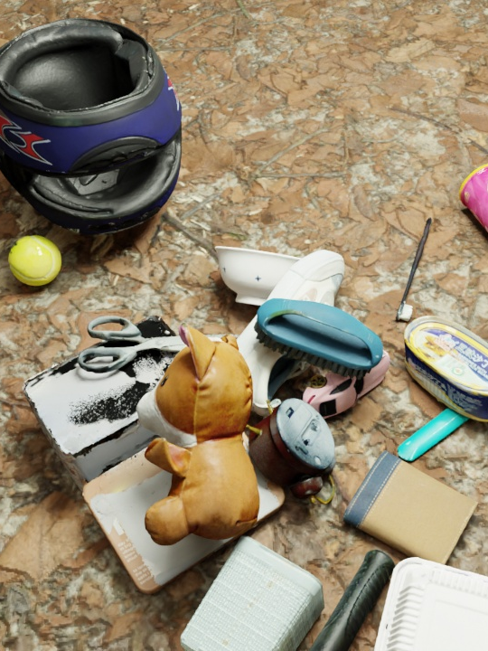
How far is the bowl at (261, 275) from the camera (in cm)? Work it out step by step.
Edges: (214, 248), (298, 259)
Actual size: about 10.5 cm
Size in pixels = sqrt((298 - 214)^2 + (259 - 248)^2) = 85 px
Focal length: about 830 px
Depth = focal length * actual size / size in pixels = 830 * 10.5 / 85 = 102.5 cm
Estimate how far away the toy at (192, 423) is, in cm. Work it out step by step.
Edges: (190, 328), (201, 537)
Actual size: about 20.0 cm
Size in pixels = sqrt((201 - 190)^2 + (537 - 328)^2) = 209 px
Depth = focal length * actual size / size in pixels = 830 * 20.0 / 209 = 79.4 cm
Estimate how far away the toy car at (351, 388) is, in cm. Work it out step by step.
Edges: (302, 399), (389, 366)
Actual size: about 10.6 cm
Size in pixels = sqrt((389 - 302)^2 + (399 - 366)^2) = 93 px
Depth = focal length * actual size / size in pixels = 830 * 10.6 / 93 = 94.6 cm
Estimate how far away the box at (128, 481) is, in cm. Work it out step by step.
Edges: (89, 321), (221, 546)
Actual size: about 27.8 cm
Size in pixels = sqrt((221 - 89)^2 + (546 - 321)^2) = 261 px
Depth = focal length * actual size / size in pixels = 830 * 27.8 / 261 = 88.4 cm
